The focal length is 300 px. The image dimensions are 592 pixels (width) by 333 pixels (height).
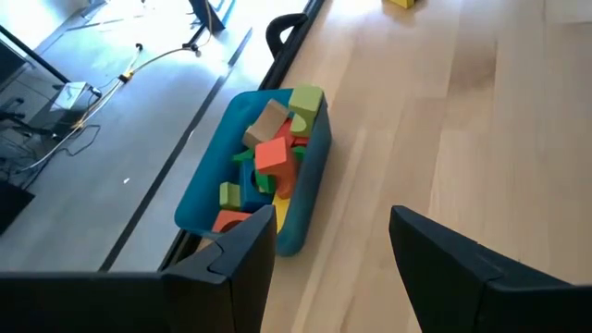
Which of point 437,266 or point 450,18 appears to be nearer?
point 437,266

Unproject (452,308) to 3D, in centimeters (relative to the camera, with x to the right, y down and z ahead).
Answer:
(3.5, 3.2, 6.8)

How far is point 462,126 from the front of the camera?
0.325 metres

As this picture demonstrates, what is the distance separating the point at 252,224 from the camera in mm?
88

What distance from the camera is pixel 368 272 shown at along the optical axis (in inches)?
10.82

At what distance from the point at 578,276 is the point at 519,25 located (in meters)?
0.311

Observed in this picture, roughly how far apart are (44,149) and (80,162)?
0.581m

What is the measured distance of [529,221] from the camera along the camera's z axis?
0.253 meters

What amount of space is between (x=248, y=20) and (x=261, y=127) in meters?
2.570

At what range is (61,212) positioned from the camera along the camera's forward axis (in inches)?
77.83

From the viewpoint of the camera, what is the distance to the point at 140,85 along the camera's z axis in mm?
2573

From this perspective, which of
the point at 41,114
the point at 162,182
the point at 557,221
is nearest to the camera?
the point at 557,221

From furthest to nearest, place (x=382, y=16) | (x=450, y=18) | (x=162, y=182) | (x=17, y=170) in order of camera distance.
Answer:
(x=17, y=170)
(x=162, y=182)
(x=382, y=16)
(x=450, y=18)

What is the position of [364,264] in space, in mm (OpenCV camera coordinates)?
(62, 89, 280)

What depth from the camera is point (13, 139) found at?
8.354ft

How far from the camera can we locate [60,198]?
6.784 ft

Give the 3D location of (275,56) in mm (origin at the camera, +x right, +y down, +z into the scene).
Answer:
(-42, -200, 531)

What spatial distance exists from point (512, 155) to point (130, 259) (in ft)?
5.662

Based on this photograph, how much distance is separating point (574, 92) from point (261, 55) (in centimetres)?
211.6

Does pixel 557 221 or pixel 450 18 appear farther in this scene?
pixel 450 18

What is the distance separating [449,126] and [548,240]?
14.3 cm

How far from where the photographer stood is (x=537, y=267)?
9.18 inches

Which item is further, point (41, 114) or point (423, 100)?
point (41, 114)
